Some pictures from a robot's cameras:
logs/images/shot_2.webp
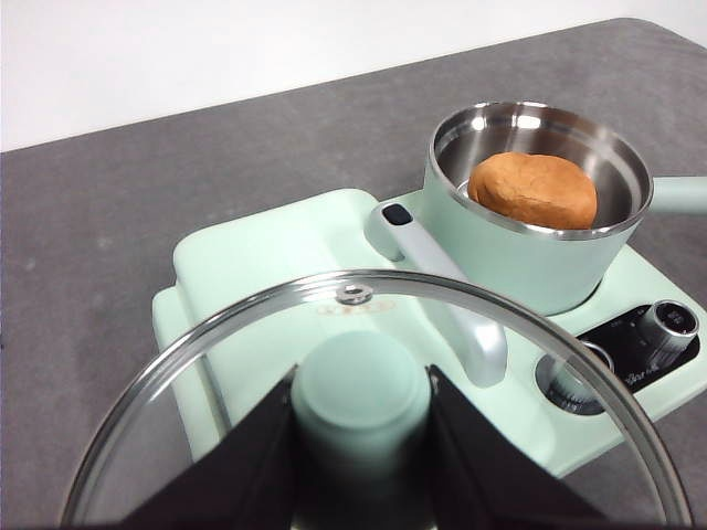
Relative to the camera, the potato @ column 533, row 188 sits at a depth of 351 mm.
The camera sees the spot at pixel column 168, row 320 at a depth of 329 mm.
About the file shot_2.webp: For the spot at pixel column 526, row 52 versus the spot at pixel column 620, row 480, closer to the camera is the spot at pixel column 620, row 480.
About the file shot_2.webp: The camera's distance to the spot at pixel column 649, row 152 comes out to 626 mm.
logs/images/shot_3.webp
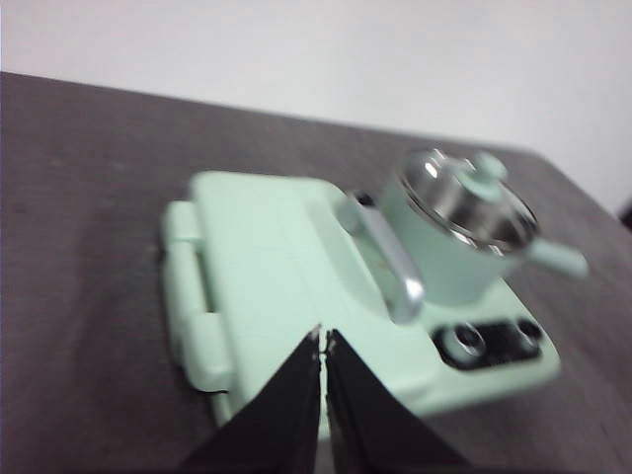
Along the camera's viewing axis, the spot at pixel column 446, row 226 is 398 mm out.
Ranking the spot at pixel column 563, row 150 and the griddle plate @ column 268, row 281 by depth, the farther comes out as the spot at pixel column 563, row 150.
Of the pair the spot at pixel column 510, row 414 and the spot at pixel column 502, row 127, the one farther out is the spot at pixel column 502, row 127.
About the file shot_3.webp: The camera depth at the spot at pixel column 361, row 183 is 694 mm.
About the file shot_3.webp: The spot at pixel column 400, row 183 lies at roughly 435 mm from the camera.
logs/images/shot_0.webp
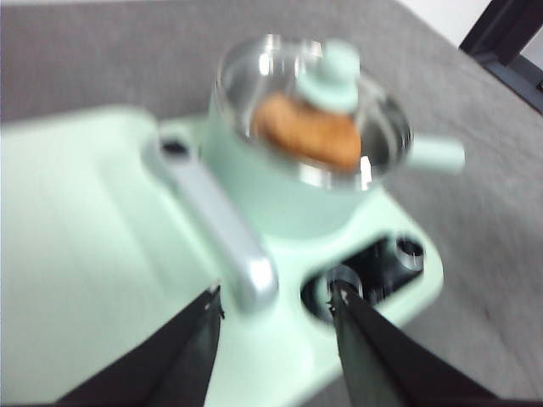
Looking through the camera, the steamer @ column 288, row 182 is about 255 mm away.
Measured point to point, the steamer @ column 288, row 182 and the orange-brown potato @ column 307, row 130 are 56 mm apart.
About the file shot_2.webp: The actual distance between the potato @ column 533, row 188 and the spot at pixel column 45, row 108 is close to 531 mm.
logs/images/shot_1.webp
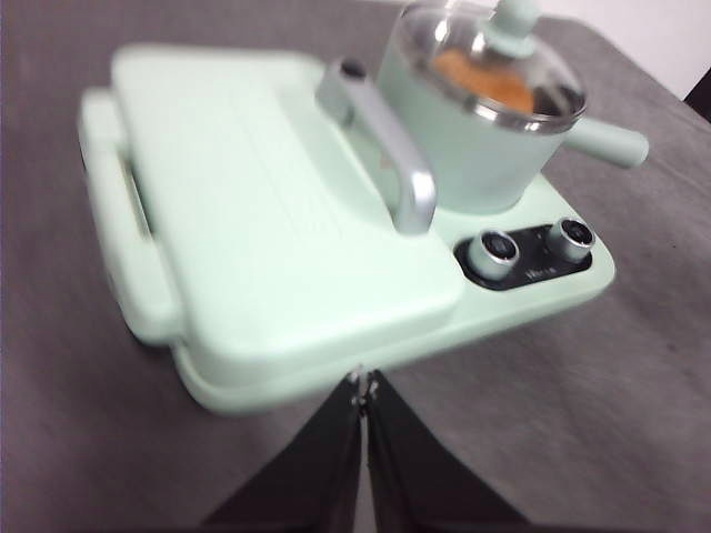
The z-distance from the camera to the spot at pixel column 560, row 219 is 402 mm.
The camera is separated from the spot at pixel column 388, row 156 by 308 mm.
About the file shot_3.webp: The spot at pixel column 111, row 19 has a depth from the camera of 596 mm.
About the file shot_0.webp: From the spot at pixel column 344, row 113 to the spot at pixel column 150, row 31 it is 371 mm.
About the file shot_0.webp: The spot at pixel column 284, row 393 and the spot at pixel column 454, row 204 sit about 382 mm from each other.
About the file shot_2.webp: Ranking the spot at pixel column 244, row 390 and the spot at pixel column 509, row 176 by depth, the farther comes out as the spot at pixel column 509, row 176.
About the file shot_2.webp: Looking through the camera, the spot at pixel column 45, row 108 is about 562 mm away.
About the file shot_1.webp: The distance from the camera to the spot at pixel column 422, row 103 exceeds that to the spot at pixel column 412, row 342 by 46 mm.
